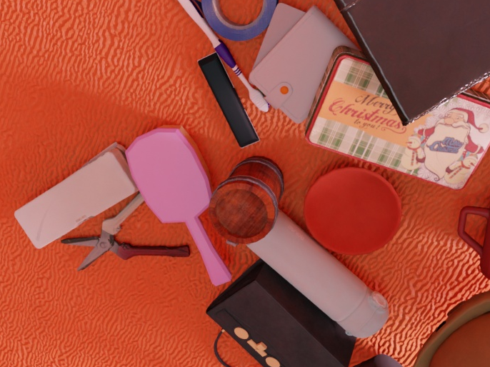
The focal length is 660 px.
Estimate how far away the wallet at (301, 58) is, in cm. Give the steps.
Edge pixels: (339, 29), (269, 105)
True span parallel to the image plane ≈ 12.1 cm
Span in the image = sqrt((339 - 269)^2 + (105 - 29)^2) = 103 px
Depth = focal length * true span / span in the image = 660 * 12.1 / 103 = 77.5 cm
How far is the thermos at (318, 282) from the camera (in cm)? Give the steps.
Edge pixels: (269, 232), (381, 329)
True span parallel to the image plane ≈ 19.6 cm
Span in the image = sqrt((381 - 269)^2 + (329 - 232)^2) = 148 px
Depth = focal length * true span / span in the image = 660 * 19.6 / 148 = 87.4 cm
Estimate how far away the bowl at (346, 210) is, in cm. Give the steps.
Edge pixels: (304, 210), (401, 210)
True span parallel to the image plane ≈ 12.4 cm
Span in the image = 401 - 304 = 97 px
Depth = focal length * true span / span in the image = 660 * 12.4 / 97 = 84.4 cm
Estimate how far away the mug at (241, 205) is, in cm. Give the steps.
Edge pixels: (250, 157), (249, 243)
True span parallel to the image plane ≈ 10.9 cm
Span in the image = sqrt((250 - 249)^2 + (243 - 157)^2) = 86 px
Depth = focal length * true span / span in the image = 660 * 10.9 / 86 = 83.7 cm
